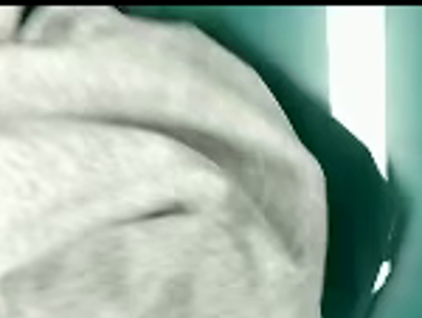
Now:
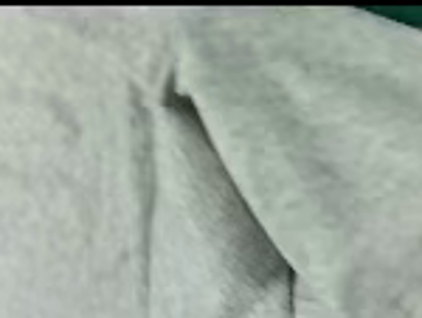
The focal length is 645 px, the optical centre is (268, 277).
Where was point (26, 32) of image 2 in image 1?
out of view
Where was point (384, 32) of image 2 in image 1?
out of view
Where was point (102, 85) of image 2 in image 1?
out of view
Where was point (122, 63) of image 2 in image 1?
out of view
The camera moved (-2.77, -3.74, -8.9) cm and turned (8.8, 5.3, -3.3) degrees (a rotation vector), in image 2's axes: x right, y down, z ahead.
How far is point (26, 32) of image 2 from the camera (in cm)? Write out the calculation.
Match in image 1: out of view, so can't triangulate
Depth by eye ≈ 36.7 cm
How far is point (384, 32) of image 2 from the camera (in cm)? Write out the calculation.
Match in image 1: out of view, so can't triangulate
Depth by eye ≈ 28.9 cm
